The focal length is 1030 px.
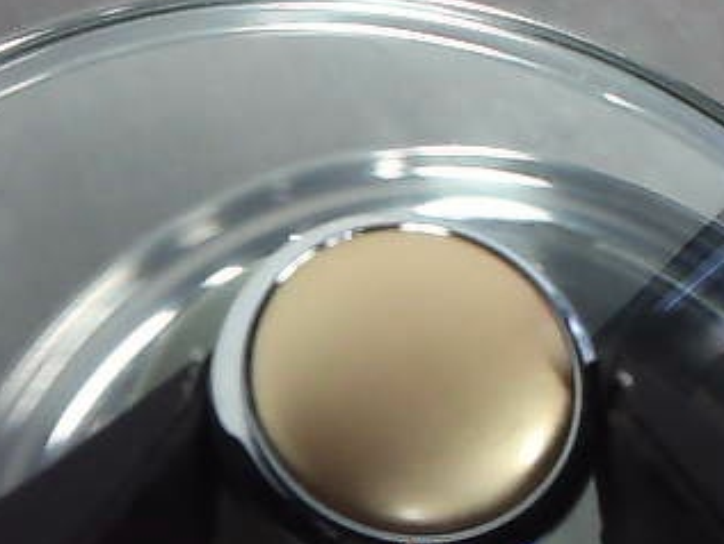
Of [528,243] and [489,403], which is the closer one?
[489,403]

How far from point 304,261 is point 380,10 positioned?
0.084 meters

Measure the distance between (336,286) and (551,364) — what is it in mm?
24

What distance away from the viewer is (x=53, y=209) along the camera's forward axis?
0.182 meters

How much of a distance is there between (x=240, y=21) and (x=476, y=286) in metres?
0.090

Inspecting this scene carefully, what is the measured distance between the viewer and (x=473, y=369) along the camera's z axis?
0.109 metres

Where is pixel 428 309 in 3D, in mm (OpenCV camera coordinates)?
(7, 4, 112)

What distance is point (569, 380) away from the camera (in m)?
0.110

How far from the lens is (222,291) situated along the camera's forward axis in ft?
0.573

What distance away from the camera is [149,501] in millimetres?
99

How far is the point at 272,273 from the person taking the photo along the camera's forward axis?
115 millimetres

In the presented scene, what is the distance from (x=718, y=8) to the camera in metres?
0.508

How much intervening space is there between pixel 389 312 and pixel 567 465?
2.4 centimetres

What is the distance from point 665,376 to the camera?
0.541 ft

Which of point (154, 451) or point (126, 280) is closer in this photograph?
point (154, 451)

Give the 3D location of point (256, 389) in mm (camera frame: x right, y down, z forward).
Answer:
(-11, 12, 108)

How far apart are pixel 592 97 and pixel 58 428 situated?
10.6 centimetres

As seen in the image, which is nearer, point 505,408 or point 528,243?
point 505,408

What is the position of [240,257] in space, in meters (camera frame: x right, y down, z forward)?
(-0.021, -0.003, 0.179)

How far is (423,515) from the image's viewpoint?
10.1cm

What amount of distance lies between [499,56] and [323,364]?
95 mm
